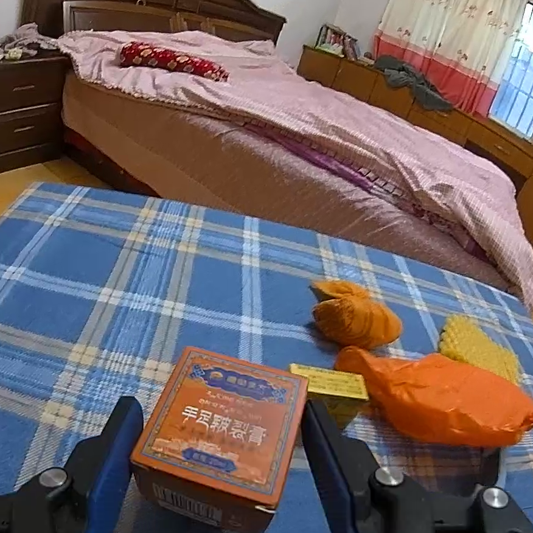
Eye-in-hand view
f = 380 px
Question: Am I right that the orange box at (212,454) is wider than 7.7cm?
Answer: no

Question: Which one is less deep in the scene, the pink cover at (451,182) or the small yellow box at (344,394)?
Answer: small yellow box

